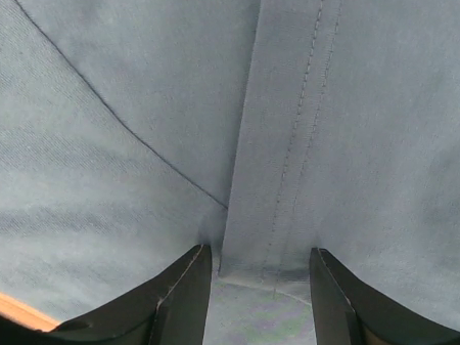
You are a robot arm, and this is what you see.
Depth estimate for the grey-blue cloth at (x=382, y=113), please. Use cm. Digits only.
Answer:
12.8
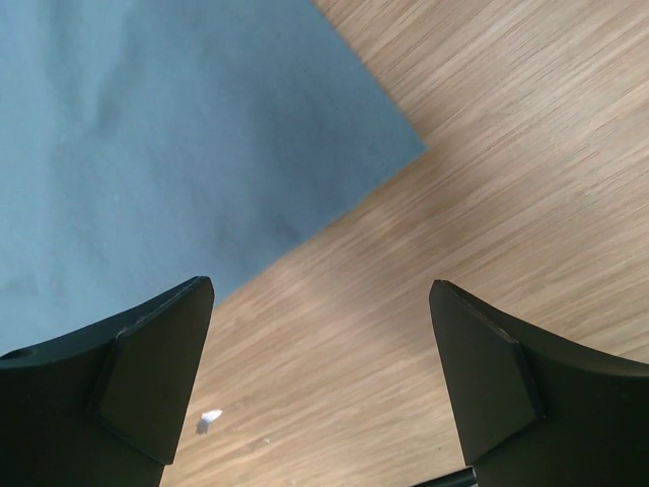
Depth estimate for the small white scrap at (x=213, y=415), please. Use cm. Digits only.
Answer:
23.4
